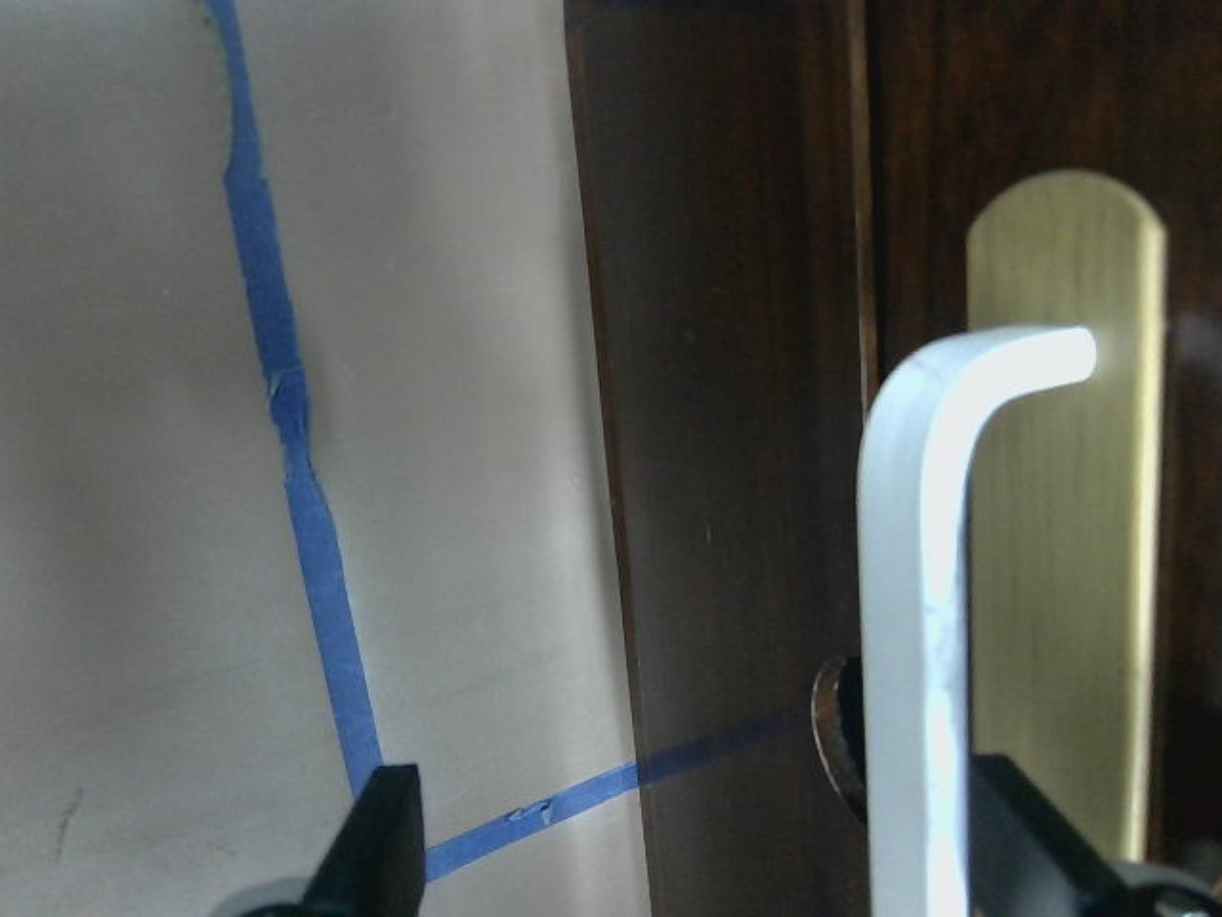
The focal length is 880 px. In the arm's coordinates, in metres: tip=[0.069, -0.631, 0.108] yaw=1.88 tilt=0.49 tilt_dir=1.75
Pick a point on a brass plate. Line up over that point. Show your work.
Brass plate: at (1072, 287)
Where the gripper would land: (475, 602)
Error right in the picture: about 0.032 m
Error up in the picture: about 0.087 m
Picture right, in the arm's axes = (cos(yaw), sin(yaw)) = (cos(1.88), sin(1.88)) = (-0.304, 0.953)
Picture up, in the arm's axes = (-sin(yaw), cos(yaw)) = (-0.953, -0.304)
Move = error right * picture right + error up * picture up = 0.032 * (-0.304, 0.953) + 0.087 * (-0.953, -0.304) = (-0.093, 0.004) m
Goal = tip + move = (0.069, -0.631) + (-0.093, 0.004) = (-0.024, -0.627) m
Distance to move = sqrt((-0.093)^2 + 0.004^2) = 0.093 m
Lined up before moving (within 0.02 m)? 0.093 >= 0.02, so no
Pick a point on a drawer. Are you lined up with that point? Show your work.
Drawer: at (915, 115)
Where the gripper would land: (475, 602)
Error right in the picture: about 0.032 m
Error up in the picture: about 0.116 m
Picture right, in the arm's axes = (cos(yaw), sin(yaw)) = (cos(1.88), sin(1.88)) = (-0.304, 0.953)
Picture up, in the arm's axes = (-sin(yaw), cos(yaw)) = (-0.953, -0.304)
Move = error right * picture right + error up * picture up = 0.032 * (-0.304, 0.953) + 0.116 * (-0.953, -0.304) = (-0.120, -0.005) m
Goal = tip + move = (0.069, -0.631) + (-0.120, -0.005) = (-0.051, -0.636) m
Distance to move = sqrt((-0.120)^2 + (-0.005)^2) = 0.120 m
Lined up (within 0.02 m)? 0.120 >= 0.02, so no
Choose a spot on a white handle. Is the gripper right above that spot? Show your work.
White handle: at (934, 629)
Where the gripper would land: (475, 602)
Error right in the picture: about 0.010 m
Error up in the picture: about 0.042 m (measured parallel to the ground, though from here the point appears below the landing spot)
Picture right, in the arm's axes = (cos(yaw), sin(yaw)) = (cos(1.88), sin(1.88)) = (-0.304, 0.953)
Picture up, in the arm's axes = (-sin(yaw), cos(yaw)) = (-0.953, -0.304)
Move = error right * picture right + error up * picture up = 0.010 * (-0.304, 0.953) + 0.042 * (-0.953, -0.304) = (-0.043, -0.003) m
Goal = tip + move = (0.069, -0.631) + (-0.043, -0.003) = (0.026, -0.634) m
Distance to move = sqrt((-0.043)^2 + (-0.003)^2) = 0.043 m
Lined up (within 0.02 m)? 0.043 >= 0.02, so no
